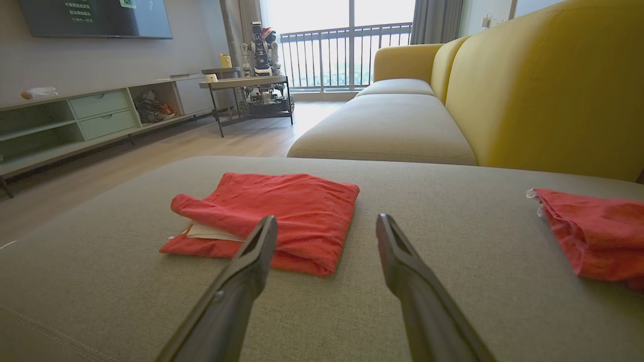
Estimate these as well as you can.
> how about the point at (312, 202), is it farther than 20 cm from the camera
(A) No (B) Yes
B
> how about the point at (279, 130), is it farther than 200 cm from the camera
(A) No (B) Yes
B
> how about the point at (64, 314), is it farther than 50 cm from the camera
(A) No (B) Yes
A
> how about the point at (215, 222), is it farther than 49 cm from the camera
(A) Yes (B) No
B
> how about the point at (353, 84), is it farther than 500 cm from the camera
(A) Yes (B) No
B
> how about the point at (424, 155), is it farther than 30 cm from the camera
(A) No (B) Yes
B
